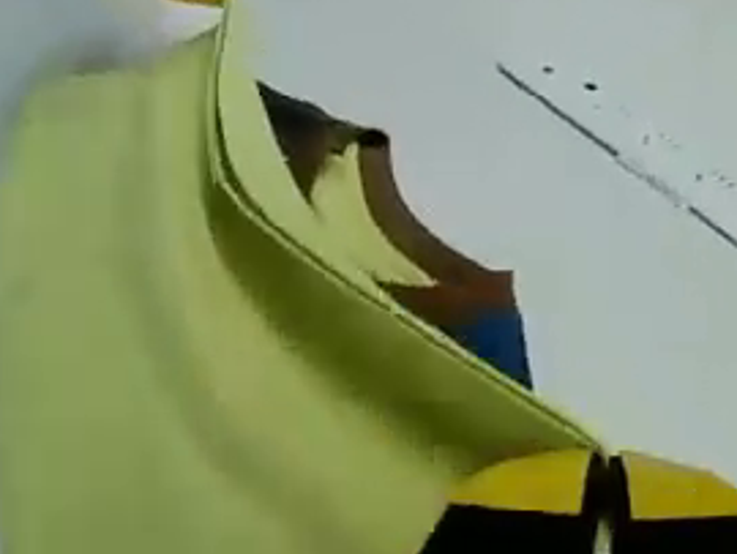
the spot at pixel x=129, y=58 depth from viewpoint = 0.409 m
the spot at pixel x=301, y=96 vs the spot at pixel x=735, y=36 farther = The spot at pixel x=735, y=36
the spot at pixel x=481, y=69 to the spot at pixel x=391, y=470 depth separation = 0.218 m
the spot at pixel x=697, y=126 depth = 0.314 m
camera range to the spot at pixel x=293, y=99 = 0.343 m
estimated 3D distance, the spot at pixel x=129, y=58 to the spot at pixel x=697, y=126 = 0.425 m
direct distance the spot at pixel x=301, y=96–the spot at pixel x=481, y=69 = 0.128 m
